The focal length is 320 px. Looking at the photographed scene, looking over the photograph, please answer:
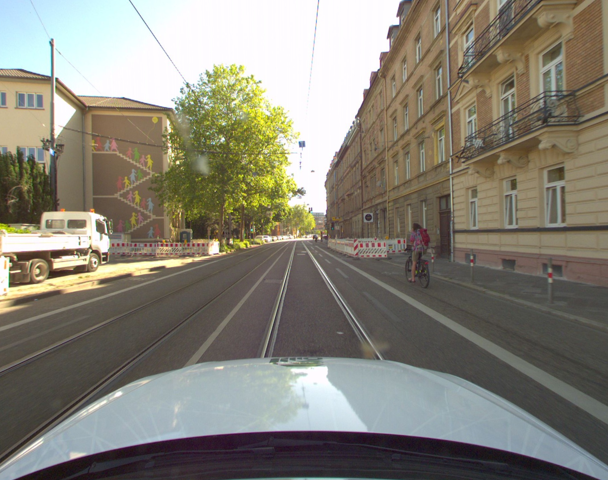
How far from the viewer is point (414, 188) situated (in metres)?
21.0

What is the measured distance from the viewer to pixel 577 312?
19.7ft

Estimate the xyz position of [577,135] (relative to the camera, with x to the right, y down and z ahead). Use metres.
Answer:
(7.36, -2.81, 9.02)

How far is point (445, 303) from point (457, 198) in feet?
33.5

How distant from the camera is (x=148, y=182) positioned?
31.2m

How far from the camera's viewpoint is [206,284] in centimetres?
1018

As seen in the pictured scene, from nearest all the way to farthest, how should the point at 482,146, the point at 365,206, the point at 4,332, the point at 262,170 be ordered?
the point at 4,332 → the point at 482,146 → the point at 262,170 → the point at 365,206

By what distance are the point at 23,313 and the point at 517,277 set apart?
504 inches

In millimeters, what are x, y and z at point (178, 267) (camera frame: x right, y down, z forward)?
(-6484, 1376, 16400)

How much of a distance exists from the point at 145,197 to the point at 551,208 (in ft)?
103

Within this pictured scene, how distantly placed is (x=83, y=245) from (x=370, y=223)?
26753mm

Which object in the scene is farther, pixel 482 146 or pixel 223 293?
pixel 482 146

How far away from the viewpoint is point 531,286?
856 cm

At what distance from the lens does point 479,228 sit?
13872 millimetres

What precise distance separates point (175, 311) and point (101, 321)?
1.30 metres

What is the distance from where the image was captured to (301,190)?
151ft

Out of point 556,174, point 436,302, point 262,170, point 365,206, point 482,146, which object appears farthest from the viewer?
point 365,206

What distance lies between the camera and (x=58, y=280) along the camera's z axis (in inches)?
449

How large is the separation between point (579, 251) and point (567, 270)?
66cm

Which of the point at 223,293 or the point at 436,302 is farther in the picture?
the point at 223,293

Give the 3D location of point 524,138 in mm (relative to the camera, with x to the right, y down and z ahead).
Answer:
(6403, -2933, 9696)

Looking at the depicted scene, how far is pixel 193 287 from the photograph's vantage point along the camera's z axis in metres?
9.61

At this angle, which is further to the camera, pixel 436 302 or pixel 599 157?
pixel 599 157
